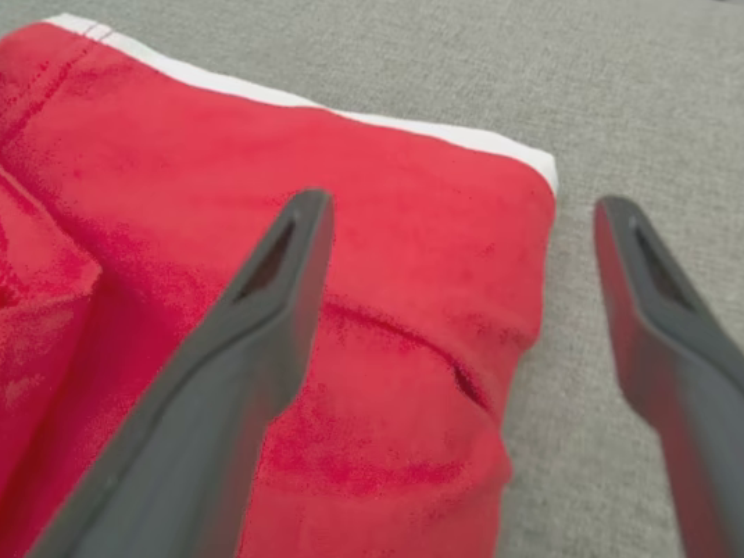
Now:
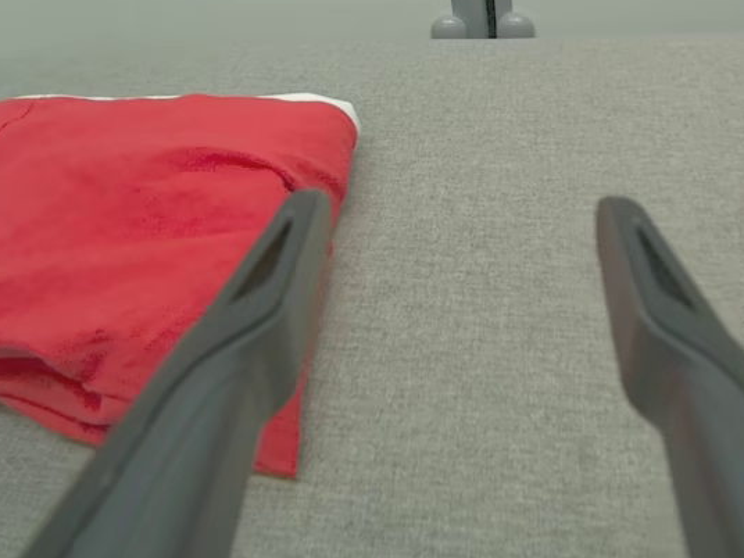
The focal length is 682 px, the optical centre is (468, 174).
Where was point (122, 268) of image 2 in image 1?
hidden
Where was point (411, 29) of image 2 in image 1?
out of view
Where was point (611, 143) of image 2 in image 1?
out of view
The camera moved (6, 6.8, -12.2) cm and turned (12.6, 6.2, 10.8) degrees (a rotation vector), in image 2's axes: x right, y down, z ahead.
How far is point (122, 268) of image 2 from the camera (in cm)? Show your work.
In image 1: hidden, so can't triangulate
Depth ≈ 21.9 cm
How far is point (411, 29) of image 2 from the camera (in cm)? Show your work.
In image 1: out of view, so can't triangulate
Depth ≈ 73.6 cm
